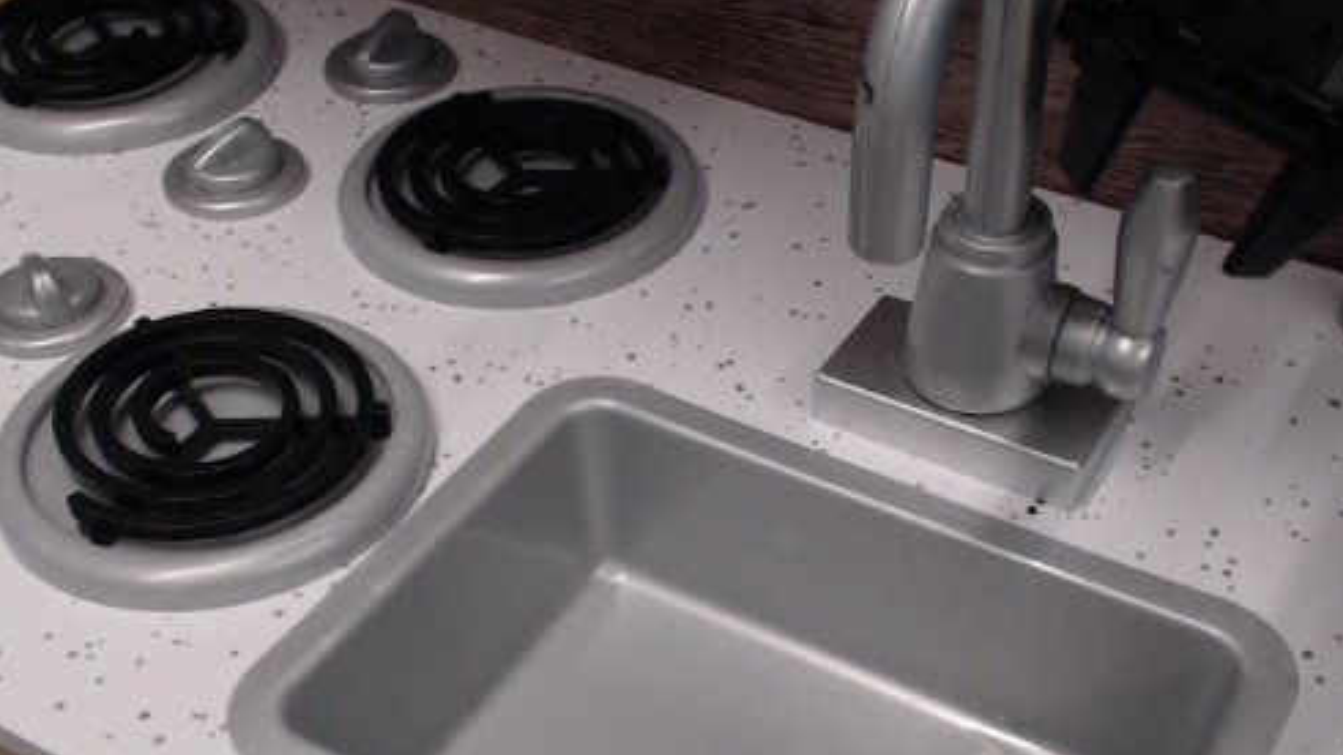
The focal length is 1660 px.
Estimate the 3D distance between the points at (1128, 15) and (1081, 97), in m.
0.02
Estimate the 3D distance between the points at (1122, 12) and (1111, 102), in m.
0.02
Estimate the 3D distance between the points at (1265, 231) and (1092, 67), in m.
0.07
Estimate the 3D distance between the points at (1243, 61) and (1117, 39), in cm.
3.2
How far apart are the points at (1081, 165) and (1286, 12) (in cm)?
7.4
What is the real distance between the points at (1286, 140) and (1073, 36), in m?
0.06
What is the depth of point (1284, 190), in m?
0.44
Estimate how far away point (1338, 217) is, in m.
0.42
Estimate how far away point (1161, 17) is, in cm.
42.3
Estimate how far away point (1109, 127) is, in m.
0.43
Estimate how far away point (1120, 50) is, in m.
0.41
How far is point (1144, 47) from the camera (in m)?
0.42
